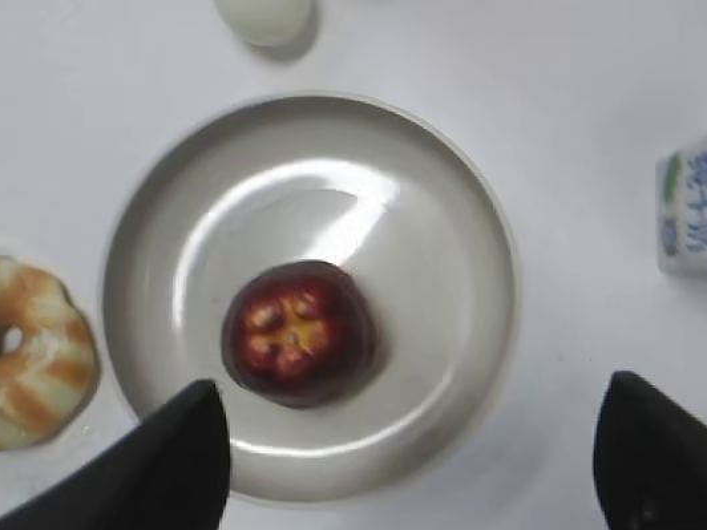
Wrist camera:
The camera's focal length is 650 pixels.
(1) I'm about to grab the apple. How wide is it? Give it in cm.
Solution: 6.7
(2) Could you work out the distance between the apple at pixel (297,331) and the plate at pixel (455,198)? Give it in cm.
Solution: 10.6
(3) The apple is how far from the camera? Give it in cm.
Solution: 27.9
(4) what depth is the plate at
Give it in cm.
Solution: 32.7
